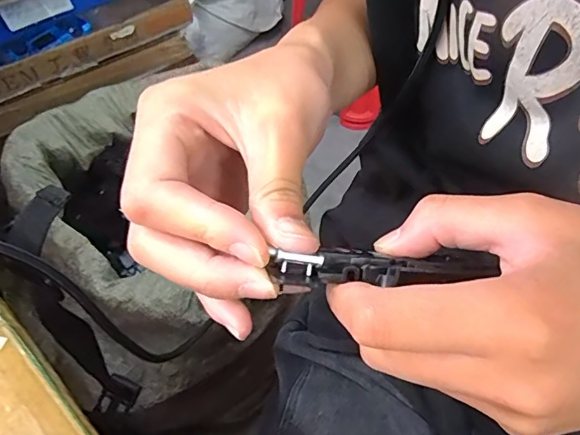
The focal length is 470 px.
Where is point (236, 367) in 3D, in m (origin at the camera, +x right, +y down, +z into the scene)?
(-0.064, 0.193, 0.631)

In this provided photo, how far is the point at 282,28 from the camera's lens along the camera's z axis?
1735mm

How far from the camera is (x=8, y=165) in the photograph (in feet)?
1.927

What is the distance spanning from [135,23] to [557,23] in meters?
0.766

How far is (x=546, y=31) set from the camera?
0.639 feet

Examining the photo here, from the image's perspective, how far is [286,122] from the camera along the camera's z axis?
0.164 m

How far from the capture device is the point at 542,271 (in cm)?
12.1

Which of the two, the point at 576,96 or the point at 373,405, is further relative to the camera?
the point at 373,405

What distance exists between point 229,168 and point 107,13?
0.805 m

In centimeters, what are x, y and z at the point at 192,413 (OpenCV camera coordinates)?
(-12.2, 25.3, 64.5)

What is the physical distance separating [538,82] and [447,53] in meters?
0.068

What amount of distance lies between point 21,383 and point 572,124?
247 millimetres

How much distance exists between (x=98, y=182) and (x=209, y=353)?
0.320 m

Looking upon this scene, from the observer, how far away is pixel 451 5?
239 millimetres

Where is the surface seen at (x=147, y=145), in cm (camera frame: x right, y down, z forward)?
(-4.3, -2.3, 15.4)

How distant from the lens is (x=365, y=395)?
0.338m

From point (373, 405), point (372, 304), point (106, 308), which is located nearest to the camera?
point (372, 304)

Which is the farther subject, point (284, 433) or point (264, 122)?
point (284, 433)

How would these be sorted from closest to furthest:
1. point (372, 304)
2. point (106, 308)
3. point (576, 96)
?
point (372, 304), point (576, 96), point (106, 308)

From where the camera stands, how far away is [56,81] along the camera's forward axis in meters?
0.782

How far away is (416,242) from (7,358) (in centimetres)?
14.8

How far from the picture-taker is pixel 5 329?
0.188 m

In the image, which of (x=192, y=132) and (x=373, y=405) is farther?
(x=373, y=405)
